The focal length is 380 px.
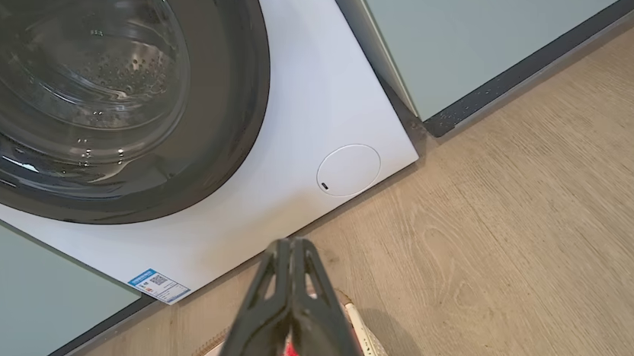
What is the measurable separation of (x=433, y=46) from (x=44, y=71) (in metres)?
0.531

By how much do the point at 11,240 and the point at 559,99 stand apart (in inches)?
37.28

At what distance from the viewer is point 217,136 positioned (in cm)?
51.6

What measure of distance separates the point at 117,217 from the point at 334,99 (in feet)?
1.243

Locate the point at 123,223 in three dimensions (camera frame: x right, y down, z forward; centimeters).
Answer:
(-30.8, 7.2, 57.3)

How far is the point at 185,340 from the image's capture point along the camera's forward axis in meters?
0.746

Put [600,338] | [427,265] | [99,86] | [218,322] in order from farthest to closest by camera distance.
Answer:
[218,322] > [427,265] > [99,86] > [600,338]

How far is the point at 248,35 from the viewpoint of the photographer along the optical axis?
43.3 centimetres

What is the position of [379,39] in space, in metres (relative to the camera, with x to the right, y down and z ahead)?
(0.086, -0.191, 0.532)

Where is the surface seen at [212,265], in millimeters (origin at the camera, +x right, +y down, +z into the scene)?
(-209, 175, 731)

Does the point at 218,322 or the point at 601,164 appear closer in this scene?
the point at 601,164

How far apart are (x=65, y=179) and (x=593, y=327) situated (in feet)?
2.310

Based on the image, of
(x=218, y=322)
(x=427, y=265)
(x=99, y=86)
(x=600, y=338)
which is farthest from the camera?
(x=218, y=322)

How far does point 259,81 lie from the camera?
469 mm

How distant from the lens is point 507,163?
61.4 centimetres

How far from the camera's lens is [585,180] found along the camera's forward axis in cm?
53.4

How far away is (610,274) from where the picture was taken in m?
0.450

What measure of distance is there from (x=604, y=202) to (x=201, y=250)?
0.629 meters

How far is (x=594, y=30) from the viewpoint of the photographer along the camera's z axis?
0.613 m

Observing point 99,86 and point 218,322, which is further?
point 218,322

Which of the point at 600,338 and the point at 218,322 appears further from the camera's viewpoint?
the point at 218,322

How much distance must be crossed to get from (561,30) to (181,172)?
614 mm

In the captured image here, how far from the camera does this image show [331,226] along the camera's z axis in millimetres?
721
